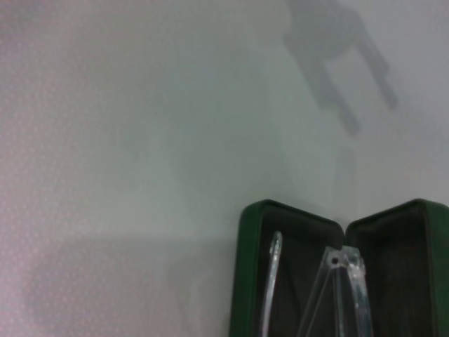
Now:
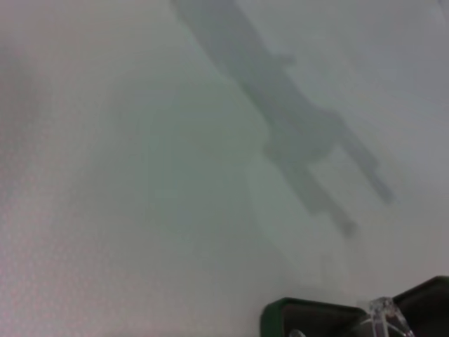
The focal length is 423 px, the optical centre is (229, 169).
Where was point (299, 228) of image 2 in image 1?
[293, 144]
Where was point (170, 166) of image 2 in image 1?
[177, 60]
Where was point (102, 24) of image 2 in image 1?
out of view
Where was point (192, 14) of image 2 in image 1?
out of view
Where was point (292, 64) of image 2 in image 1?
out of view
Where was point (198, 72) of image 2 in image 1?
out of view
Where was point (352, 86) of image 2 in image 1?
[372, 12]
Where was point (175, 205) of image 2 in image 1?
[176, 99]
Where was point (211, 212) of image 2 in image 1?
[211, 113]
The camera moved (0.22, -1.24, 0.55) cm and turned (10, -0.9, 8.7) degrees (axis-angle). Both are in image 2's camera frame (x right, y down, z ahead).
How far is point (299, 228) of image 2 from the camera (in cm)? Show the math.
In image 1: (293, 144)
Lens distortion: small
Without the rotation = (293, 144) rotated by (-10, 0.9, -8.7) degrees = (301, 208)
Parallax in y = 208 - 228 = -20 px
Pixels from centre = 208 - 169 = 39 px
Depth = (focal length · move down - pixels from centre · move ahead) / parallax = (423 · (-1.24) - 39 · 0.55) / (-20) = (-524.52 - 21.45) / (-20) = -545.97 / (-20) = 27.3 cm
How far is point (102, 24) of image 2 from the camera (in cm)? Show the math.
In image 1: out of view, so can't triangulate
Depth by eye ≈ 27.0 cm
